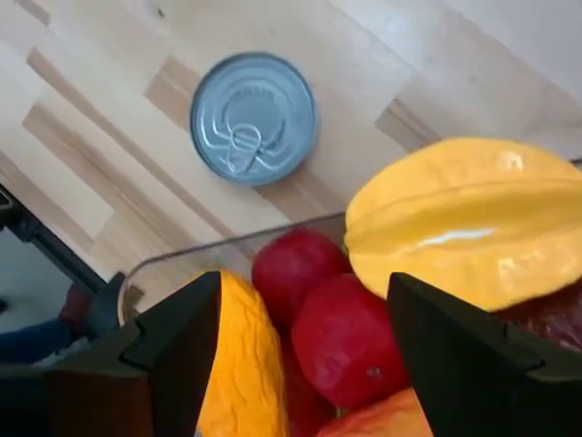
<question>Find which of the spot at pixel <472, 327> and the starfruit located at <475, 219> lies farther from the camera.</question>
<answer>The starfruit located at <475, 219>.</answer>
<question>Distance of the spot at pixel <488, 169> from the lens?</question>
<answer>6.4 in.</answer>
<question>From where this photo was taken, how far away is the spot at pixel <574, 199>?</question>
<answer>5.7 in.</answer>
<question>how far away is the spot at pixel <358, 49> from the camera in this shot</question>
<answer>10.8 in.</answer>
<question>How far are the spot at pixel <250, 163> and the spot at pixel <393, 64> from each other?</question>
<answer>4.7 in.</answer>
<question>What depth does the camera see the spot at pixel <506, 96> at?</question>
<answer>10.3 in.</answer>
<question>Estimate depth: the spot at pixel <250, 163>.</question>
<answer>10.2 in.</answer>
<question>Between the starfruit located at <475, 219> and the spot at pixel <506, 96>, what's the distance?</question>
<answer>5.9 in.</answer>
